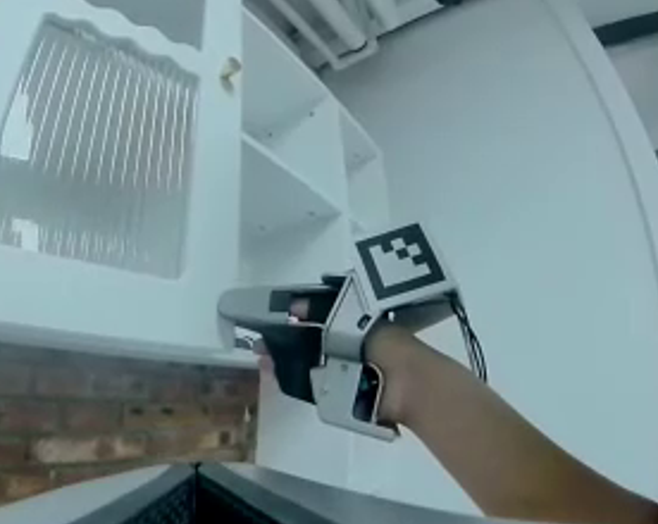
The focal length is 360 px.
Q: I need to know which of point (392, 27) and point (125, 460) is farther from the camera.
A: Point (392, 27)
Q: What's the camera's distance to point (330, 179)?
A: 32.8 inches
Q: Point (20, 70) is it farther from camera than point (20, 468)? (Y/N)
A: N
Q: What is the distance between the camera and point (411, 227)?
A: 11.3 inches
